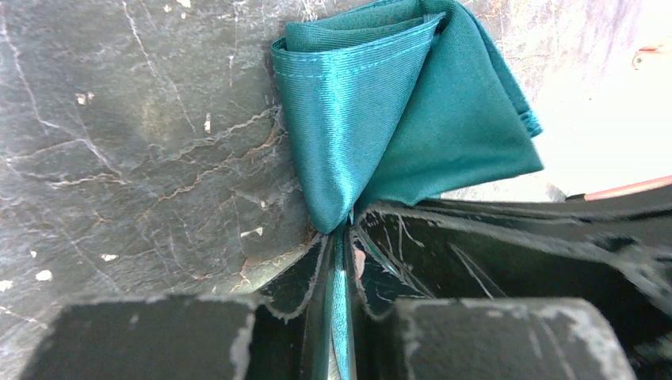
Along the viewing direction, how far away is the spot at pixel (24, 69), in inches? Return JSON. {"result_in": 2.8}
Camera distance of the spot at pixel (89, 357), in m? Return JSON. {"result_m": 0.030}
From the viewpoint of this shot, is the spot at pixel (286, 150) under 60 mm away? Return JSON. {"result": false}
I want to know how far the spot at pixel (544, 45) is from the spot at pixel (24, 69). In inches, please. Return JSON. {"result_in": 12.3}
